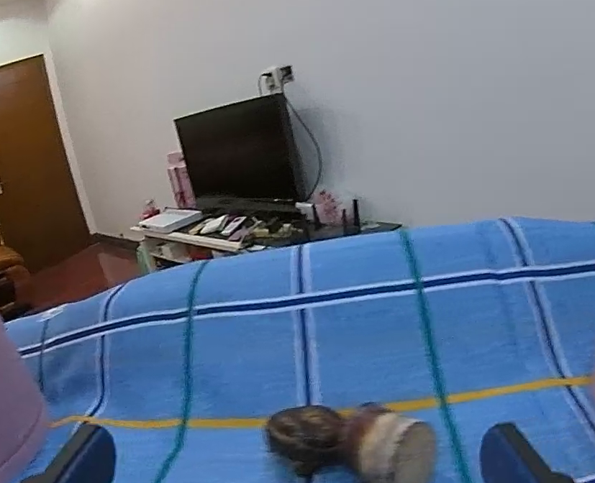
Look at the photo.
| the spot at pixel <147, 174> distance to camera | 291 cm. |
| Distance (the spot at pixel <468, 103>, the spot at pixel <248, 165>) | 98 cm. |
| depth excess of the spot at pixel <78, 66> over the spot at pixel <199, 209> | 100 cm. |
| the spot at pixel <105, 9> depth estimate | 264 cm. |
